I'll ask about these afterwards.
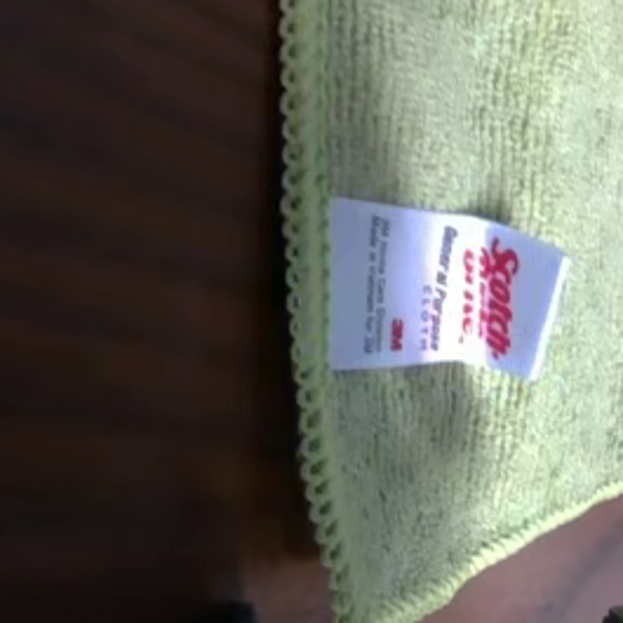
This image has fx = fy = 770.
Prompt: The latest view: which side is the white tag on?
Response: Right.

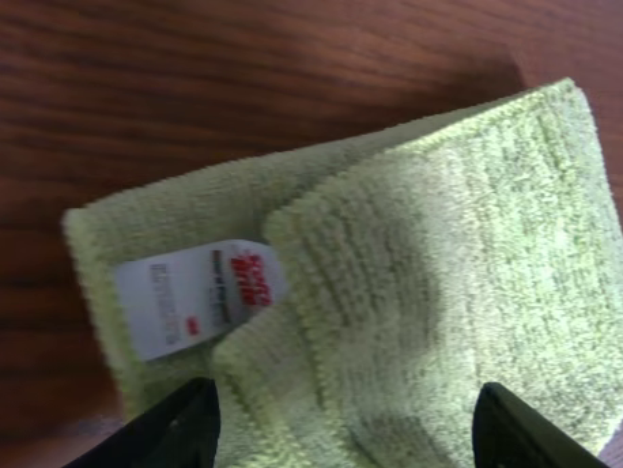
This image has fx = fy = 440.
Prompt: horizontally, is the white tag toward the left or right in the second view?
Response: Left.

